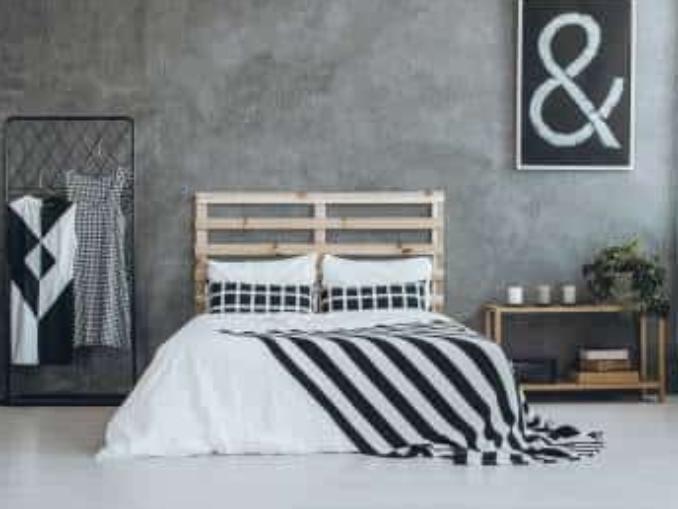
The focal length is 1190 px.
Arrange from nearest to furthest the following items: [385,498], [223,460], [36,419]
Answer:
[385,498], [223,460], [36,419]

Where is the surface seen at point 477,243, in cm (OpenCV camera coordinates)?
(86, -7, 738)

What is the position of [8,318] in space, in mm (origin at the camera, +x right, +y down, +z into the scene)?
(-1962, 380, 7037)

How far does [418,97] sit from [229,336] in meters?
2.56

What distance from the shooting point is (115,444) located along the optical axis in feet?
17.0

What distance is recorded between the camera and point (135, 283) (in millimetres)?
7271

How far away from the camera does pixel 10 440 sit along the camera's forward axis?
18.5 ft

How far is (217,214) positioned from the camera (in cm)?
734

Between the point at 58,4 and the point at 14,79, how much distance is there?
54cm

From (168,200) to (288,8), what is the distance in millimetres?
1399

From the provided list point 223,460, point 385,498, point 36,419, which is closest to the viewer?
point 385,498

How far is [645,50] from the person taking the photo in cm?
739

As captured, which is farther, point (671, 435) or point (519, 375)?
point (519, 375)

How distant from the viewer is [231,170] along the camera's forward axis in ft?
24.1

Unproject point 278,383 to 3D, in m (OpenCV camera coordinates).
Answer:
(-0.27, 0.58, 5.32)

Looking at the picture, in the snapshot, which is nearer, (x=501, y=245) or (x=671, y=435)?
(x=671, y=435)

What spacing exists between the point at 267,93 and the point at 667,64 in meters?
2.50

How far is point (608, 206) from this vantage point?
24.3 ft

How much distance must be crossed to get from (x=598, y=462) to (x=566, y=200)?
269cm

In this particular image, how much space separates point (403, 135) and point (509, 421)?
2.54m

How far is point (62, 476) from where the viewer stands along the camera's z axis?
4718mm

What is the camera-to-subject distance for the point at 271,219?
7.29 m

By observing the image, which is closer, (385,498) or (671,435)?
(385,498)
